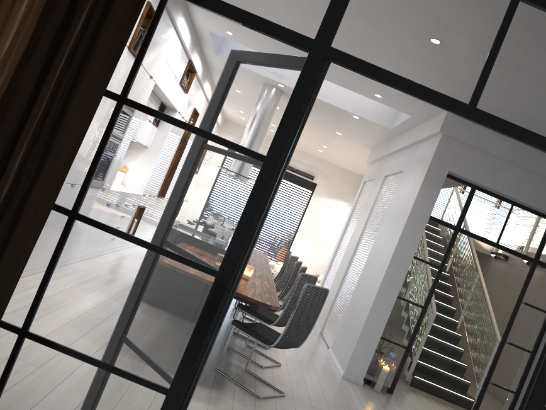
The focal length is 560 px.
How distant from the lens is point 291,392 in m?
5.08

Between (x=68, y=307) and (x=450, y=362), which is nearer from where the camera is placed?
(x=68, y=307)

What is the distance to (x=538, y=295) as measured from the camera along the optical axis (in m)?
6.76

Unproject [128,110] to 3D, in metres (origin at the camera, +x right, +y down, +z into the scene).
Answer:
(-0.60, -0.39, 2.30)

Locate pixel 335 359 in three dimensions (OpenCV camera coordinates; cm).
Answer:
(80, 196, 711)

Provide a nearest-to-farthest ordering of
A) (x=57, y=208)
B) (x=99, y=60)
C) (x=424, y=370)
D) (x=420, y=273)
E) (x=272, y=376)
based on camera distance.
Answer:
(x=99, y=60) < (x=57, y=208) < (x=272, y=376) < (x=420, y=273) < (x=424, y=370)

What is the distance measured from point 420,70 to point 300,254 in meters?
12.7

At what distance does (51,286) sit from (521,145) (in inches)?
228

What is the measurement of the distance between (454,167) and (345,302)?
262 centimetres

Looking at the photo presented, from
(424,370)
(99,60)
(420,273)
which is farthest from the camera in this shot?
(424,370)

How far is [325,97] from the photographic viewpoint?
853 centimetres

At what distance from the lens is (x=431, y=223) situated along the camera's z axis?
6.73m

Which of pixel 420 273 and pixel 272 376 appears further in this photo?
pixel 420 273

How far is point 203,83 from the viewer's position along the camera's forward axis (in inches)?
90.8

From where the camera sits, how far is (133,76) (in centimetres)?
229

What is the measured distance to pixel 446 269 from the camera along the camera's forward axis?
10661 mm

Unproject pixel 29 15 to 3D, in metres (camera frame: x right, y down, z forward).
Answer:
(-0.88, -0.68, 2.00)

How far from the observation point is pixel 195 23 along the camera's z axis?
90.9 inches

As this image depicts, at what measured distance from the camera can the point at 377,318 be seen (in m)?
6.50

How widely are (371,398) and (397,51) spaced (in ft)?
15.3

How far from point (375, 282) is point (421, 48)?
4.76m

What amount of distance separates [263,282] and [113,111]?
334 cm

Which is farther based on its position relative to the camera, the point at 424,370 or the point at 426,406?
the point at 424,370
